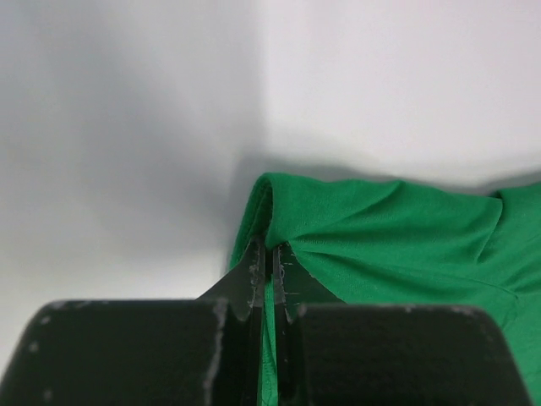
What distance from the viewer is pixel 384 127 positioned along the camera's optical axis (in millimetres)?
150

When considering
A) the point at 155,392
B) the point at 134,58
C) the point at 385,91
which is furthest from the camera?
the point at 385,91

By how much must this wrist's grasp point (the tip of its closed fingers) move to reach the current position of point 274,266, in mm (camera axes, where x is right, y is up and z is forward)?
(2, -2, -40)

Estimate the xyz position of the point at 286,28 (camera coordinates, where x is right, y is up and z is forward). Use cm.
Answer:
(0.5, 6.4, 11.9)

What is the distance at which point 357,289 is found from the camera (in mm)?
174

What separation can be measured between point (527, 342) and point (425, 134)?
23.0cm

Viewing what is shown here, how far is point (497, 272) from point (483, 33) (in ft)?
0.47

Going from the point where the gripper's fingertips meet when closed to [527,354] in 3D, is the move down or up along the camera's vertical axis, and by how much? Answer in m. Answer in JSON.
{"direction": "down", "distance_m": 0.110}

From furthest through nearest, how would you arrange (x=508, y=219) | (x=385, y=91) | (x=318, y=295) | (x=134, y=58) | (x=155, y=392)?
1. (x=508, y=219)
2. (x=385, y=91)
3. (x=134, y=58)
4. (x=318, y=295)
5. (x=155, y=392)

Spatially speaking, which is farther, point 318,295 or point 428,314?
point 318,295

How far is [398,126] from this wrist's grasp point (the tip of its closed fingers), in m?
0.08

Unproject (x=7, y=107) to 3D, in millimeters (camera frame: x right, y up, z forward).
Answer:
(-83, 30, 102)

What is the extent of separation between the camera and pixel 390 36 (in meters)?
0.13

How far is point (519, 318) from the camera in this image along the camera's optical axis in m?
0.25

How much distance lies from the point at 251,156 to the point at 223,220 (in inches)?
1.21

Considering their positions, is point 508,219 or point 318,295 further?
point 508,219

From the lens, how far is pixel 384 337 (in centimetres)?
3.2

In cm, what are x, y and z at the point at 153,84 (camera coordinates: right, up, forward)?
(-4.1, 4.2, 11.2)

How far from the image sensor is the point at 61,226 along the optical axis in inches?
4.82

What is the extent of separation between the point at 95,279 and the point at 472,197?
0.618 ft

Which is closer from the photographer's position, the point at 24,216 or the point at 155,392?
the point at 155,392

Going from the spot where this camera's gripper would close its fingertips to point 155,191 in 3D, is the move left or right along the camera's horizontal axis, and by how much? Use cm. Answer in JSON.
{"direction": "left", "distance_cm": 4.4}

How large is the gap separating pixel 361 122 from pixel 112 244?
0.384 ft

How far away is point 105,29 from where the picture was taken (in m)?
0.10

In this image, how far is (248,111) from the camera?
12.7cm

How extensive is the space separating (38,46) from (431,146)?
16.5cm

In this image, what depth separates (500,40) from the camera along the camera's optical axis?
0.15 meters
